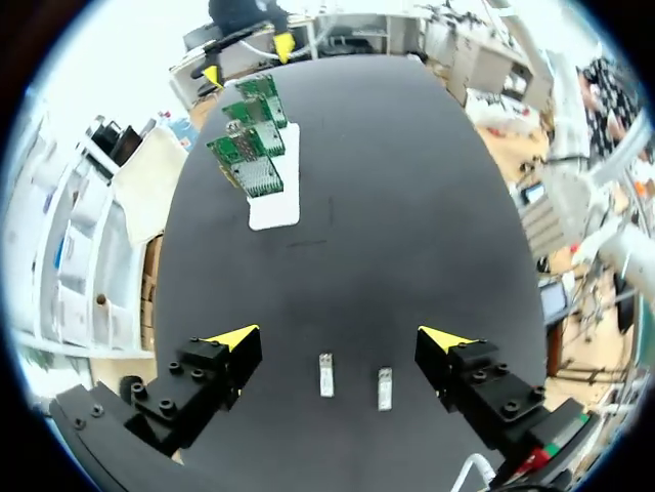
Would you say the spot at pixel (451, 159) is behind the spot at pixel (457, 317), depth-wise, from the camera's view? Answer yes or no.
Yes
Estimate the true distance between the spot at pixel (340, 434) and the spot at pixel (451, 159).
Approx. 46.8 centimeters
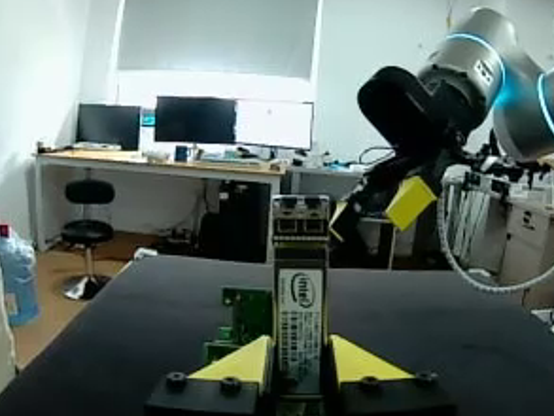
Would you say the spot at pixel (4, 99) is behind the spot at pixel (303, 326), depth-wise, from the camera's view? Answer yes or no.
Yes
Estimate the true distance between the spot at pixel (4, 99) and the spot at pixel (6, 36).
Approx. 40.8 centimeters
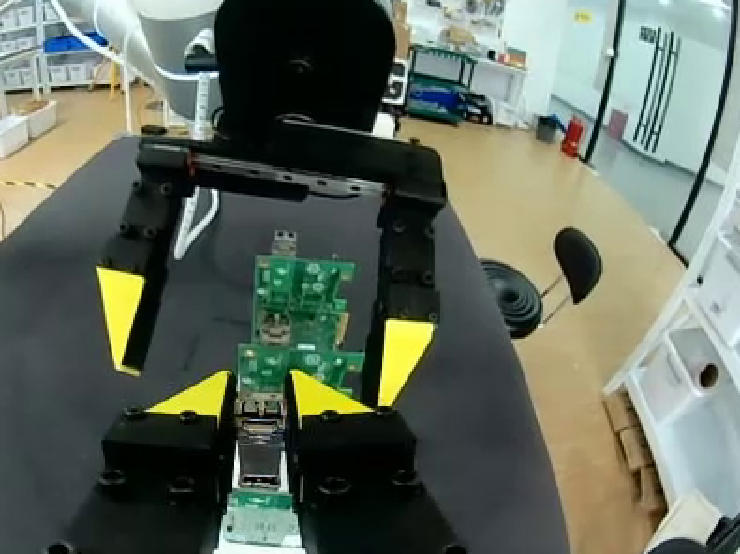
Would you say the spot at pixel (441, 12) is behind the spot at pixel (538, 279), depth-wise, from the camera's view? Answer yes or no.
Yes
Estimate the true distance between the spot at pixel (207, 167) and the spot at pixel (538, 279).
Approx. 203.3 centimeters
